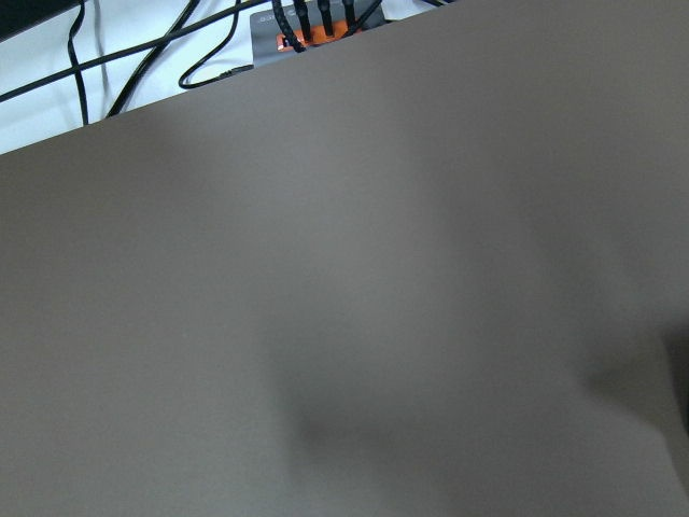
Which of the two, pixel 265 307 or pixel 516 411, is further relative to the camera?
pixel 265 307

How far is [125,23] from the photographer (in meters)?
0.413

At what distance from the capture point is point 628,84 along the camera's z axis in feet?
0.872

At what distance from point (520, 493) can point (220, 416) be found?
13.7cm

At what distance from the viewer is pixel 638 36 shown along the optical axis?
27.4cm

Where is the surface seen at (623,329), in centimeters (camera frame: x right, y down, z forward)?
(12.7, 3.1, 22.7)

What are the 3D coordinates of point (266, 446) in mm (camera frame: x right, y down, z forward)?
(-36, 84, 228)

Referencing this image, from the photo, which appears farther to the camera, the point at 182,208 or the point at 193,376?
the point at 182,208

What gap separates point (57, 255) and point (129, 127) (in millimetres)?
84

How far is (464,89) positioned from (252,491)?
230 mm

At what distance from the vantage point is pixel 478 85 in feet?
0.906

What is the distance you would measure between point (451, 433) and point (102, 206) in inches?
8.64

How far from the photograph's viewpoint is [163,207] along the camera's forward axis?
10.83 inches

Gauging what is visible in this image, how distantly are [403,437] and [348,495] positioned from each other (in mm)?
34

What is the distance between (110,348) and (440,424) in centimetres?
16.6

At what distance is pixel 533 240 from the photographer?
0.803 feet

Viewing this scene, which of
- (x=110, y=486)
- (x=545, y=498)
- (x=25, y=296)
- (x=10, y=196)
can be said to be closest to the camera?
(x=545, y=498)

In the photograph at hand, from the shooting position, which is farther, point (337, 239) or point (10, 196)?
point (10, 196)

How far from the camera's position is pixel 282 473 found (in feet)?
0.734

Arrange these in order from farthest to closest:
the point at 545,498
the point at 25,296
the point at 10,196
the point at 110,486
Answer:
the point at 10,196
the point at 25,296
the point at 110,486
the point at 545,498

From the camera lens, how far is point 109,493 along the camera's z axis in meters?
0.230

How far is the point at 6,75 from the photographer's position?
1.357 feet

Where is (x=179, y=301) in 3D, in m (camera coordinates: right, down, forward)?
(-0.085, 0.020, 0.256)
